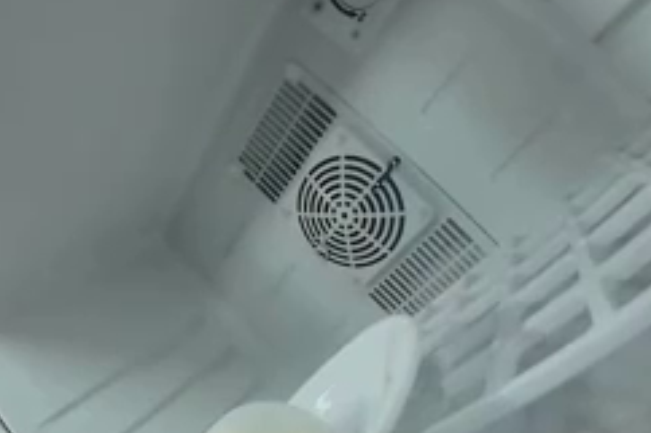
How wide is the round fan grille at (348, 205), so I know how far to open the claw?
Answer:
3.0 in
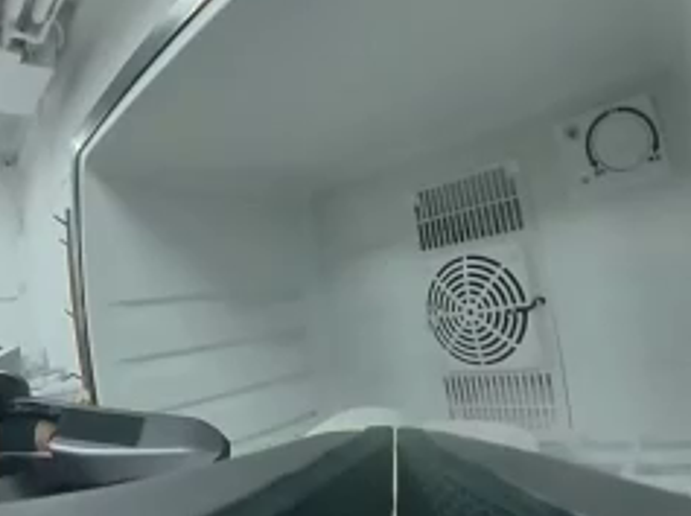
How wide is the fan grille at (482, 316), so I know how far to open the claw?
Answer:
3.1 in
